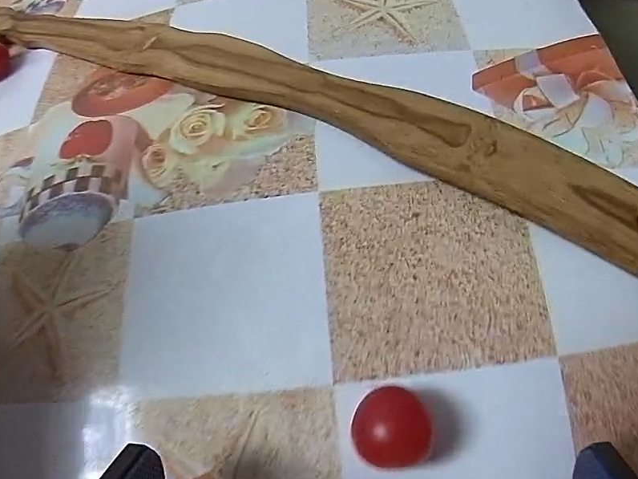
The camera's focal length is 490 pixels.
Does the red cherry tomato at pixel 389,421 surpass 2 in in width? no
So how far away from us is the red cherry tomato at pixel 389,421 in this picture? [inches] approx. 4.6 in
